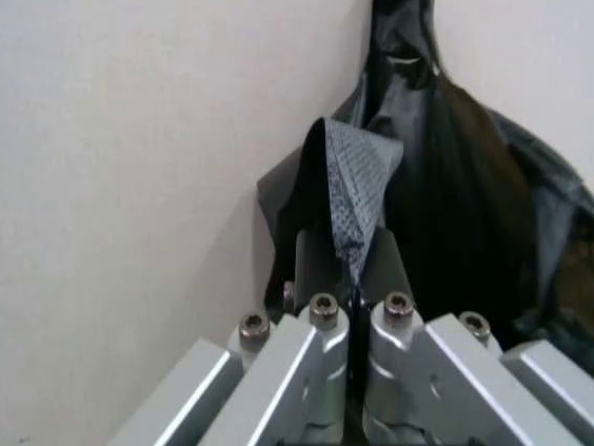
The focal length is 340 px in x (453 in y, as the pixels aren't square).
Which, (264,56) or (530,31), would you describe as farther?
(530,31)

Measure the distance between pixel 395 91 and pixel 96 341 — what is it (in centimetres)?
26.5

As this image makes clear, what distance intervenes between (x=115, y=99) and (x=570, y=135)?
456 mm

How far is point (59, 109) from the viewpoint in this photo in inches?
8.22

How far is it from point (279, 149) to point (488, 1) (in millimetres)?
213

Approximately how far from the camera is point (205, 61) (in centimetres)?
22.8

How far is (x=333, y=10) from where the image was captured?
0.815 feet

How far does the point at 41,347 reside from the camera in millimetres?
248

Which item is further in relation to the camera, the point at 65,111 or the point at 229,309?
the point at 229,309

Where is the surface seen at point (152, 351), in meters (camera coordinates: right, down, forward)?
(-0.116, 0.077, 0.278)

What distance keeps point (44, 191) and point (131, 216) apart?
5.0 centimetres

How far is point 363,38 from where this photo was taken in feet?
0.87

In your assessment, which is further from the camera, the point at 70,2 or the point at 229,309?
the point at 229,309

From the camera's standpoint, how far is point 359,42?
26.4 cm

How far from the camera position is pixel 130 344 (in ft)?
0.88

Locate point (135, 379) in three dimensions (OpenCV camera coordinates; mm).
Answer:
(-131, 94, 280)

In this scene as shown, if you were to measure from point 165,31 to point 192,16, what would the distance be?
0.70 inches

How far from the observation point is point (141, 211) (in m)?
0.24

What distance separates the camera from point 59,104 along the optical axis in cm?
20.8

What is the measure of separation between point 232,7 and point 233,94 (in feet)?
0.14

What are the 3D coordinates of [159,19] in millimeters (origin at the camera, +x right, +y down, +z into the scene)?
(-85, -94, 212)
